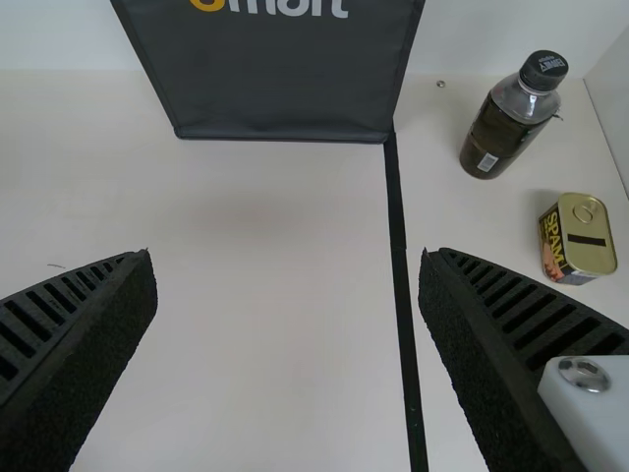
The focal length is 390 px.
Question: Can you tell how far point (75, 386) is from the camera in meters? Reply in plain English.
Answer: From the viewpoint of this photo, point (75, 386) is 0.074 metres away.

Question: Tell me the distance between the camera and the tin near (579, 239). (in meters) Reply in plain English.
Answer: The camera is separated from the tin near (579, 239) by 0.431 metres.

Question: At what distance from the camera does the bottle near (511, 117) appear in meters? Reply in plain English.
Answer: From the lens, the bottle near (511, 117) is about 0.421 metres away.

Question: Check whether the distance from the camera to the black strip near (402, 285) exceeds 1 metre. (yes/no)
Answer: no

